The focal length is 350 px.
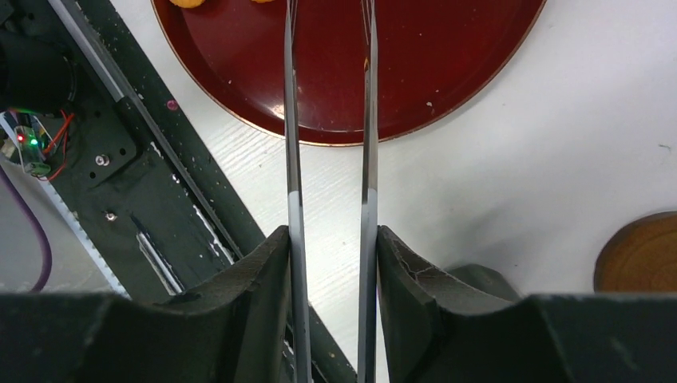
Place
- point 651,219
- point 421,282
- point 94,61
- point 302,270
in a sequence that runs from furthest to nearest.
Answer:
1. point 94,61
2. point 651,219
3. point 302,270
4. point 421,282

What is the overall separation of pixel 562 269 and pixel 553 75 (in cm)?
15.4

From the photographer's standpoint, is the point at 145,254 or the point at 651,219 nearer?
the point at 651,219

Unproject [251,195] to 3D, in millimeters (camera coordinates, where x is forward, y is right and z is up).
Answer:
(309, -77, -2)

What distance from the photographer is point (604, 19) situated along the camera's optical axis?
24.6cm

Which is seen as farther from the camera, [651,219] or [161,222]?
[161,222]

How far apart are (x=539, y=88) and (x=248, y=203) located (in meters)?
0.254

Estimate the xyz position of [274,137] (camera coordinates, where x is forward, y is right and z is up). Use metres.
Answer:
(0.298, -0.054, 0.048)

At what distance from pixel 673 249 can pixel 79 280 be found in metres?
0.525

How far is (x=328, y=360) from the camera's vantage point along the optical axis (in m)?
0.325

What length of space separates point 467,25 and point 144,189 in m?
0.309

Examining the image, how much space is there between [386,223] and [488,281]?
9.2 cm

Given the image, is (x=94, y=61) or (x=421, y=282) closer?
(x=421, y=282)

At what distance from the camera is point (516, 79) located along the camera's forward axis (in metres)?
0.261

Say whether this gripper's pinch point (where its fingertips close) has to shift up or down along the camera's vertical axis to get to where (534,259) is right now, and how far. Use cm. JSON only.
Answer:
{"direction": "down", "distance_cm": 3.8}

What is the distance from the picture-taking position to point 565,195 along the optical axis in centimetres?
27.0

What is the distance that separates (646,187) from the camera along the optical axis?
260 millimetres

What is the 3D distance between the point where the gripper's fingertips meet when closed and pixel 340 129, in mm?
151

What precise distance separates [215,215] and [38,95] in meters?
0.169

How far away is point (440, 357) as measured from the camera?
0.189ft

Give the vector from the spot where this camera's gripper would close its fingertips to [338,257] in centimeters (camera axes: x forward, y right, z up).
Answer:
(15.8, 0.3, -4.1)

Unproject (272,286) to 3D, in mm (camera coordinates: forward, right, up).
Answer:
(95, -18, -26)

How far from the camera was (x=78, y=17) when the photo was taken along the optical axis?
0.309 meters

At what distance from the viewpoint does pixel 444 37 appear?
0.858 ft

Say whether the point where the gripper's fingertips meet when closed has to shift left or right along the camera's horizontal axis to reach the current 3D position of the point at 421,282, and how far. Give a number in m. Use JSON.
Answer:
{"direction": "right", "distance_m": 0.023}

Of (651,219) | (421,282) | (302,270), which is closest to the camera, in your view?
(421,282)

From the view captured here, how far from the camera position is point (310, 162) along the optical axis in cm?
29.7
